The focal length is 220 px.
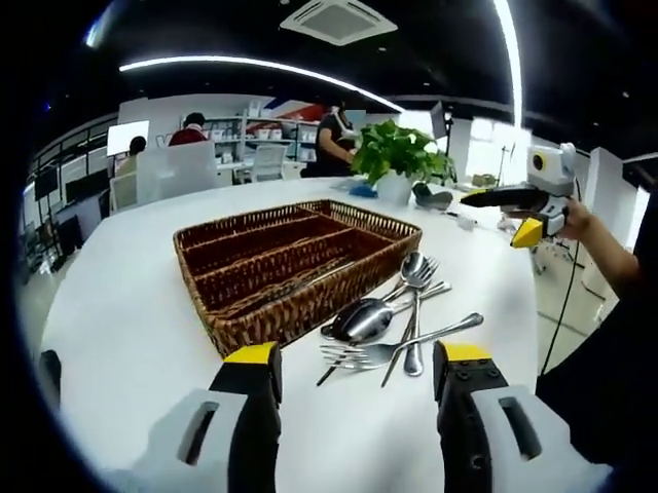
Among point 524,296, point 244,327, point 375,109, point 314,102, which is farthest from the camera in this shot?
point 375,109

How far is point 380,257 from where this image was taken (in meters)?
0.268

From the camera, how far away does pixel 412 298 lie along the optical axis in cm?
26.7

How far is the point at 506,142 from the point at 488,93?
118.9 cm

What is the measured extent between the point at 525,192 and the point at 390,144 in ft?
1.679

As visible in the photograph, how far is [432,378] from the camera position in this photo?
160 mm

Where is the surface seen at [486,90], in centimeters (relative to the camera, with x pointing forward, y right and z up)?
(241.9, 243.4, 284.5)

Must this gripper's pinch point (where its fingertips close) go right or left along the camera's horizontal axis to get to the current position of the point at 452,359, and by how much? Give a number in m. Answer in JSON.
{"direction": "right", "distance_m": 0.050}

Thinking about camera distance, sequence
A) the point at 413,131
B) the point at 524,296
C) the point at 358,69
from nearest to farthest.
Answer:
the point at 524,296 < the point at 413,131 < the point at 358,69

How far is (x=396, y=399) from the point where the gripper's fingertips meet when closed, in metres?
0.080

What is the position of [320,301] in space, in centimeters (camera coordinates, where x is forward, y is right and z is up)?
(20.1, -2.7, -4.7)

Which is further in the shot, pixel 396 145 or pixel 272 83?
pixel 272 83

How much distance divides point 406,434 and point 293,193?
2.634 feet

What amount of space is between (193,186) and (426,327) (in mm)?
1103

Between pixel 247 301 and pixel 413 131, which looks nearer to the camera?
pixel 247 301

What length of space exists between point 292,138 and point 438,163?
3.817 metres

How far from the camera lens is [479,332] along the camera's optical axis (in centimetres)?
21.4

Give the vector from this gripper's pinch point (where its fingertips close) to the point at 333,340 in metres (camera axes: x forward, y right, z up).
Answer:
(0.073, -0.012, -0.034)

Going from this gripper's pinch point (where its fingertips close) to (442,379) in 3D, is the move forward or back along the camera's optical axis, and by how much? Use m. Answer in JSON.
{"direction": "back", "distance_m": 0.042}

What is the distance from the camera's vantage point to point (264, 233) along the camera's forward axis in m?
0.318

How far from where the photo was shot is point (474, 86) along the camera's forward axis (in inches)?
97.24

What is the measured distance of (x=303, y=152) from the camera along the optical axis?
3.892m

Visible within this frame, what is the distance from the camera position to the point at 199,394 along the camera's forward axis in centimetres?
5.4

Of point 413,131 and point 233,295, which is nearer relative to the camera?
point 233,295

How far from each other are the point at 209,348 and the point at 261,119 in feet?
14.063

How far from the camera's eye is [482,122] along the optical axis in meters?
3.399

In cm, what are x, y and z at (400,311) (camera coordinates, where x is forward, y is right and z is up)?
(24.6, 6.1, -7.0)
